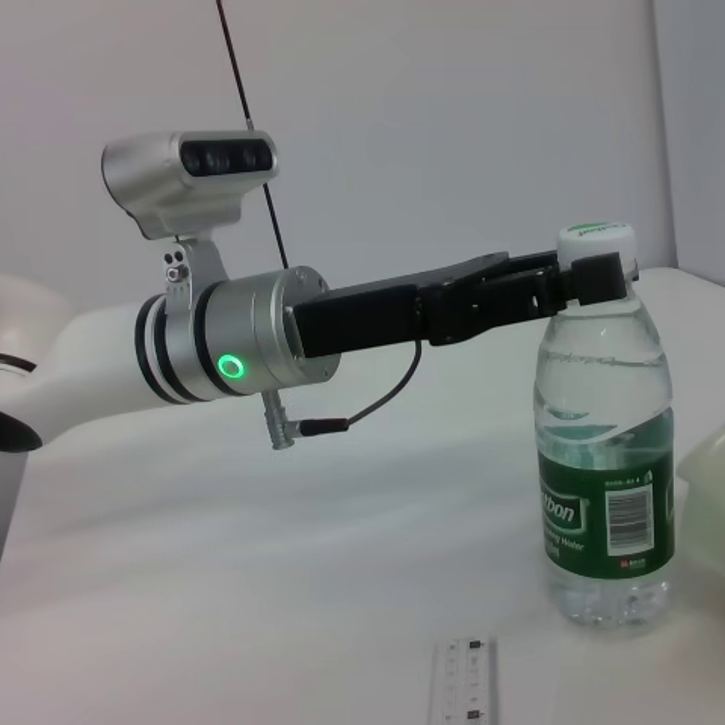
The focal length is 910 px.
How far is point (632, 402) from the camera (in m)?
0.379
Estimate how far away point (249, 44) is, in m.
0.726
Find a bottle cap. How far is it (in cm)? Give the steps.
Position in the image: (600, 237)
Opposite edges: (558, 249), (636, 249)
Apparent size = 636 - 558 = 78 px
Real size ≈ 3.1 cm
Depth = focal length * real size / apparent size = 910 * 3.1 / 78 = 36.2 cm
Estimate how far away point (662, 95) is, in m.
0.814
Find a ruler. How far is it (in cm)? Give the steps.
Position in the image: (462, 680)
Opposite edges: (432, 681), (496, 681)
Apparent size = 496 - 432 = 64 px
Real size ≈ 2.8 cm
Depth = focal length * real size / apparent size = 910 * 2.8 / 64 = 39.8 cm
